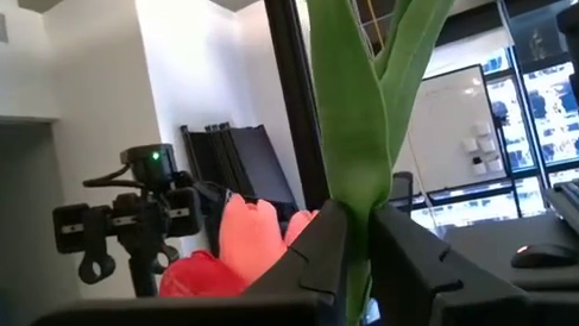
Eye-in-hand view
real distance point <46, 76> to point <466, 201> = 3.56 m.
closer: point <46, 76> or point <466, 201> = Point <466, 201>.
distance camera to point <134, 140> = 3.01 m.
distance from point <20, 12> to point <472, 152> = 3.81 m.
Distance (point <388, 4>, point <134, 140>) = 2.36 m.
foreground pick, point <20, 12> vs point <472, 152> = Point <472, 152>.
